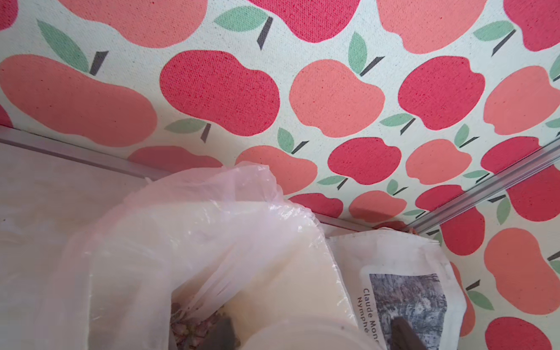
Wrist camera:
Input: How far does the spot at pixel (140,150) lie from the point of view of this shot (centimetres)? Answer in JSON.
Output: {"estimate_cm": 53.6}
Input: In terms of distance from the camera, does the spot at pixel (466,149) exceed the spot at pixel (129,149)? Answer in JSON.
Output: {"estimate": true}
Input: Does the spot at pixel (80,142) appear closer to the camera than the spot at pixel (121,318) in this picture? Answer in JSON.
Output: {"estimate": false}
